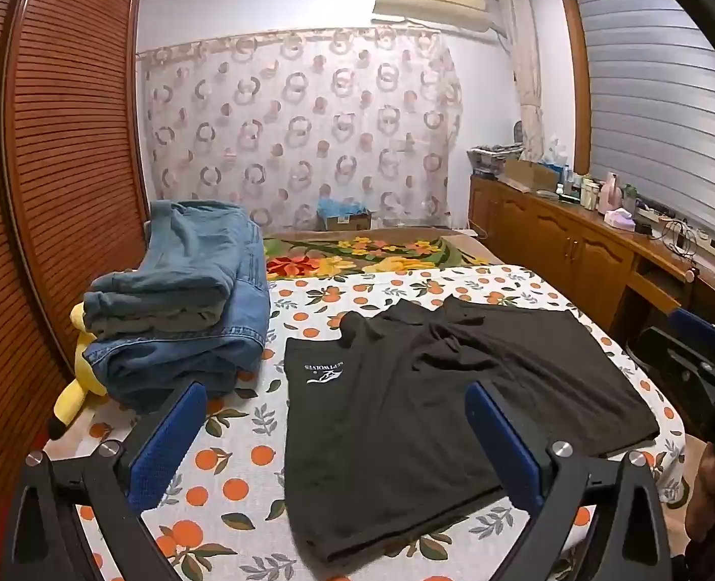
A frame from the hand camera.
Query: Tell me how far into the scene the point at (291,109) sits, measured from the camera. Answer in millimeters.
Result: 1747
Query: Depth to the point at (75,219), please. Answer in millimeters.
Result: 606
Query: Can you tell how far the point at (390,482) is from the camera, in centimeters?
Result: 20.0
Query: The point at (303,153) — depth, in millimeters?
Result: 1891
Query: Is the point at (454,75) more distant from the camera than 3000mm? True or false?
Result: False
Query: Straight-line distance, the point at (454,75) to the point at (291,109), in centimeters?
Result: 117.7
